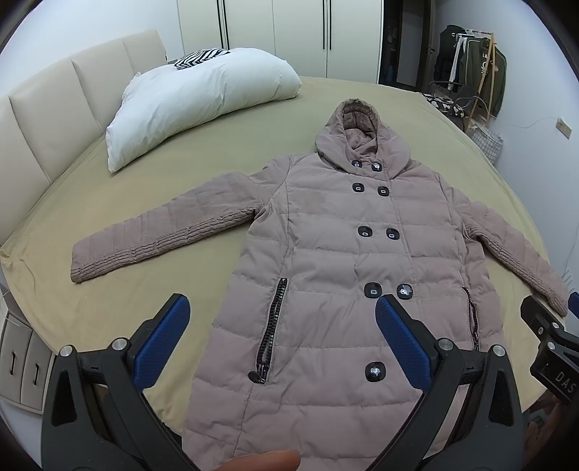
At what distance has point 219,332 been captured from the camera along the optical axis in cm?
25.4

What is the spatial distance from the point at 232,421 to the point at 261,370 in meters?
0.076

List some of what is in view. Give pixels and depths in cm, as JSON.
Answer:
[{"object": "bed", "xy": [181, 174], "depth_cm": 53.4}]

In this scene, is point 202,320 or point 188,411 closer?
point 188,411

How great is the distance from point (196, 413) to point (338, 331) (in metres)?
0.204

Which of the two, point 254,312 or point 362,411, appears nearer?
point 362,411

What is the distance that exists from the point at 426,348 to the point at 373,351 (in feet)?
0.657

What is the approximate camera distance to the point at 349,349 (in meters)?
0.233

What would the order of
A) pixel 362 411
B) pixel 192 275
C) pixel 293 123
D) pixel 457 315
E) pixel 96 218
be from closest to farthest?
pixel 362 411 < pixel 457 315 < pixel 192 275 < pixel 96 218 < pixel 293 123

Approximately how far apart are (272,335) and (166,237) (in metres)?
0.260

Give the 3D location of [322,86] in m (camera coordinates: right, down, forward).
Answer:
(0.210, -0.821, 1.025)

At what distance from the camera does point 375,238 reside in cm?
33.9

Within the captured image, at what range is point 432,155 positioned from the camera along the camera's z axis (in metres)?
0.559

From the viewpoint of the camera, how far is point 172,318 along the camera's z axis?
8.9cm

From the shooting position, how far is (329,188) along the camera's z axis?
0.424 metres

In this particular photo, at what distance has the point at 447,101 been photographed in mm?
1310

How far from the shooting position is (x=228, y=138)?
2.098ft

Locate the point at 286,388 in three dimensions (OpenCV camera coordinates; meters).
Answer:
(0.003, 0.175, 0.211)
